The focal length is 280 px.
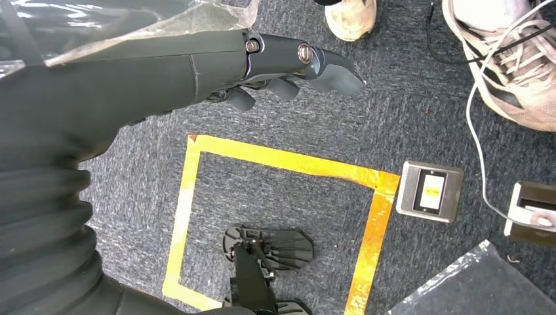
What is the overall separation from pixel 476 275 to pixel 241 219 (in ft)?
1.648

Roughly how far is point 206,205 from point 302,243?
259 mm

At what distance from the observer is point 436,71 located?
55.4 cm

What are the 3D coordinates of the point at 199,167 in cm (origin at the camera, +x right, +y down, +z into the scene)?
(-20.0, 2.9, 71.8)

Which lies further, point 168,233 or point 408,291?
point 168,233

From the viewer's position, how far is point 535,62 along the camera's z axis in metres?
0.338

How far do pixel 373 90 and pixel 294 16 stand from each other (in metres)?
0.246

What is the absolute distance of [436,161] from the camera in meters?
0.559

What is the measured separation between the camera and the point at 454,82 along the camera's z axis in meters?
0.545

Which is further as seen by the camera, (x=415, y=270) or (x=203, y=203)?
(x=203, y=203)

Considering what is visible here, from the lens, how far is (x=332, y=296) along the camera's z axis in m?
0.634

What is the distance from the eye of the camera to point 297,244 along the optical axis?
0.636 m

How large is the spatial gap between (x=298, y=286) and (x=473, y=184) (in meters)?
0.428

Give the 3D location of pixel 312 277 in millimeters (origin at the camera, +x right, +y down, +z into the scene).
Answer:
(77, 278, 644)

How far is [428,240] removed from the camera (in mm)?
569

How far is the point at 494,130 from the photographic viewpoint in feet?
1.731

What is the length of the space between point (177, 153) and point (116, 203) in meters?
0.252

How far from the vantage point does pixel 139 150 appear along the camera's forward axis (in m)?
0.767

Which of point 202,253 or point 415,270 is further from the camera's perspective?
point 202,253

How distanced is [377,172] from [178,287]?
0.598m

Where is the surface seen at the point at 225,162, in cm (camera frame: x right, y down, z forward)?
(-13.1, 1.6, 69.7)
